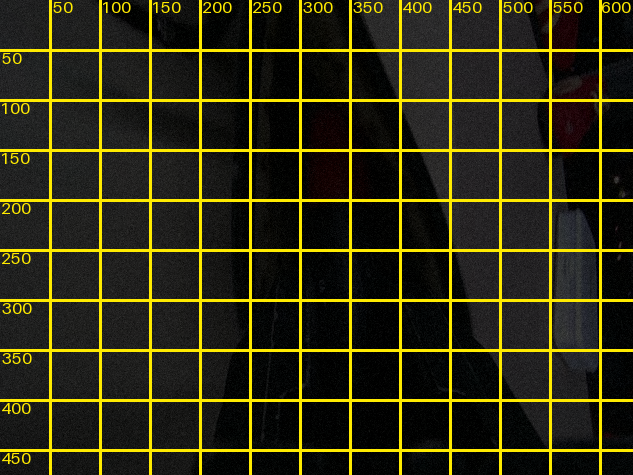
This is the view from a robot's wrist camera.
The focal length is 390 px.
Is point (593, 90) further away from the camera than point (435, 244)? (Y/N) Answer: Y.
